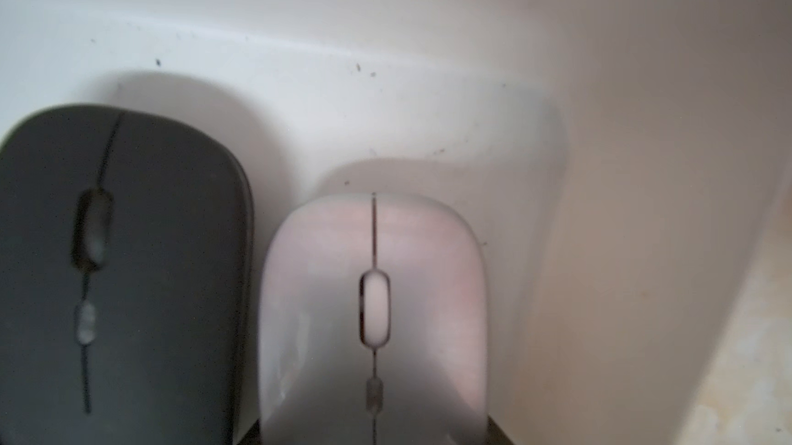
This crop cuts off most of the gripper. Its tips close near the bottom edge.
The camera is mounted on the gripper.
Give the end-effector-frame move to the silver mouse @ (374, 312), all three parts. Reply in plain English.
The gripper-frame move from the fingertips to the silver mouse @ (374, 312) is 0.0 inches to the right, 1.9 inches up and 0.2 inches back.
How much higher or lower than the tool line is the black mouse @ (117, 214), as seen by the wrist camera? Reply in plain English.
To line the gripper up with the black mouse @ (117, 214) in its own frame, it must move 2.6 inches up.
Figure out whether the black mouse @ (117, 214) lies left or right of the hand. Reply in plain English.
To grasp the black mouse @ (117, 214), the jaws have to slide left.
